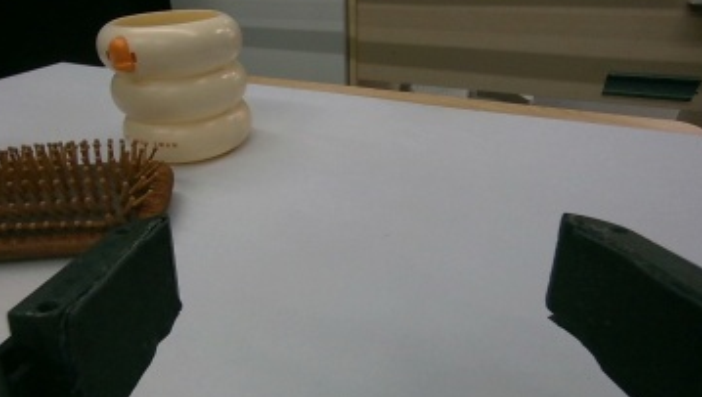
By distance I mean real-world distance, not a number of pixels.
- What distance separates pixel [229, 171] from pixel [263, 61]? A rough figure will do.
- About 1424 mm
- how far apart pixel [110, 61] and pixel [214, 268]
A rough figure will do.
- About 166 mm
- Could you work out the distance between pixel [550, 6] and pixel [593, 53]? A rough figure will do.
- About 182 mm
- Of pixel [550, 6] and pixel [452, 296], which one is farther from the camera?
- Pixel [550, 6]
- Pixel [214, 268]: less than 300 mm from camera? Write 1 for yes and 0 for no.
- 1
- So how far away from us is pixel [110, 61] in this picture? A rough figure will do.
- About 274 mm
- If I'm looking through this camera, how far away is pixel [229, 171]? A rough figure will do.
- About 311 mm
- pixel [263, 61] vs pixel [593, 53], which is further away
- Pixel [263, 61]
